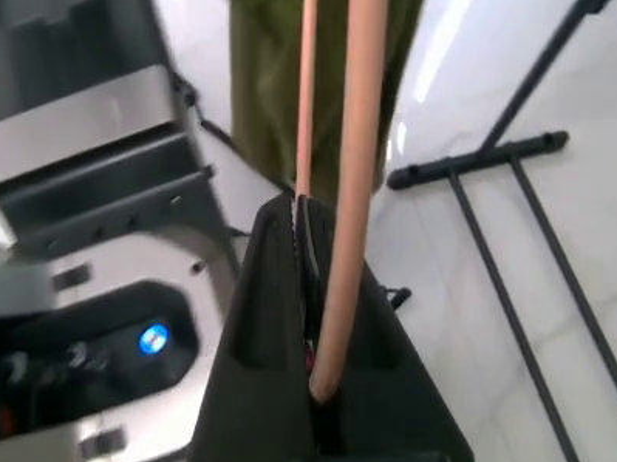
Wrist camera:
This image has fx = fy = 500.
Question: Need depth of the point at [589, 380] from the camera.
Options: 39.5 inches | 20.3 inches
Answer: 39.5 inches

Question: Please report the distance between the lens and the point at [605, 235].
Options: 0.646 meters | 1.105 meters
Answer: 1.105 meters

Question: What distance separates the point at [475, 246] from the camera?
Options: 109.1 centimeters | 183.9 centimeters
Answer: 109.1 centimeters

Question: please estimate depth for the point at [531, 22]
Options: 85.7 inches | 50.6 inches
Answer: 50.6 inches

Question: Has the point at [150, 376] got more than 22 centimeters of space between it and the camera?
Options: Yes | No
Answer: Yes

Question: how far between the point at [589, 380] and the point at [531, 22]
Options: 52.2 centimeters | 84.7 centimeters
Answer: 84.7 centimeters

